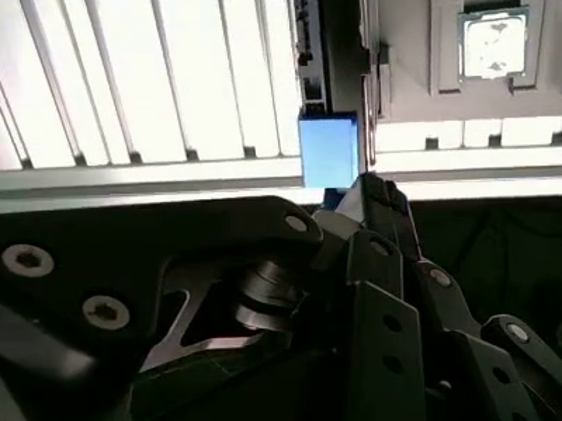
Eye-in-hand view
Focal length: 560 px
Distance (the tray at (405, 3), the disk at (328, 150)) - 15.6 centimetres
the disk at (328, 150) aperture needed - 2.1 centimetres
the disk at (328, 150) depth (from camera) - 19.6 centimetres
